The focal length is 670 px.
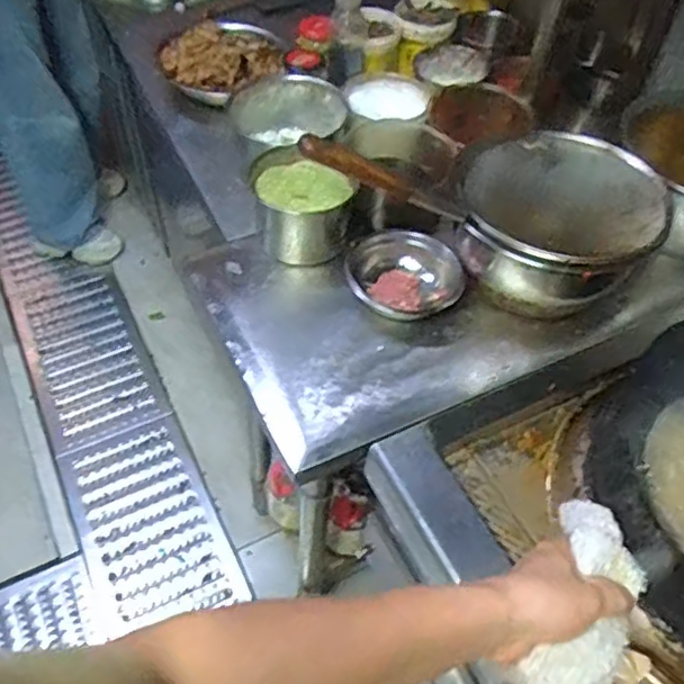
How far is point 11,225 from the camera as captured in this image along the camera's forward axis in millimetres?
1955

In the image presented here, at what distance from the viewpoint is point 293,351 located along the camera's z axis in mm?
874

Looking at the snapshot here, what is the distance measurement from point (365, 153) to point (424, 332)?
346 mm

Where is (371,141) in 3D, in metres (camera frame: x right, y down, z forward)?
(0.048, -0.321, 1.072)

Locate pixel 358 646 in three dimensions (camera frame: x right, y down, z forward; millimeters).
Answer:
(10, 185, 407)

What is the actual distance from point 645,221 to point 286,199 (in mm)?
488

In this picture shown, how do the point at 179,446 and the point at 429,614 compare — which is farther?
the point at 179,446

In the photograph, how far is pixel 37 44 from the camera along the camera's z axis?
72.22 inches

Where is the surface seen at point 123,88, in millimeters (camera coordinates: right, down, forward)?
(-607, -704, 1860)

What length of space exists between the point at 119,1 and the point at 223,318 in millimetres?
1129

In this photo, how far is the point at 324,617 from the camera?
0.407 meters

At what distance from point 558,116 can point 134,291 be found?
1150 millimetres

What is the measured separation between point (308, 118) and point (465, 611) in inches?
35.88

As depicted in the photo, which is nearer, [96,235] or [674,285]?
[674,285]

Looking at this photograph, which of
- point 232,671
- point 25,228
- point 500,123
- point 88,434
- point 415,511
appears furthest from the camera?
point 25,228

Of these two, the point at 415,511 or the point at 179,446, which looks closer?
the point at 415,511

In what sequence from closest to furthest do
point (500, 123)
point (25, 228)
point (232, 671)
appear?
point (232, 671), point (500, 123), point (25, 228)

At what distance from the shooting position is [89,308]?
6.061 ft

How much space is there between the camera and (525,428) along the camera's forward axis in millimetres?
866

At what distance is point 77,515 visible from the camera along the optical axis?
147.2 centimetres

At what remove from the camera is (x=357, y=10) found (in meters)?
1.094

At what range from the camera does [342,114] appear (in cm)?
106.9

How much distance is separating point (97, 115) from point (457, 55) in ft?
3.925
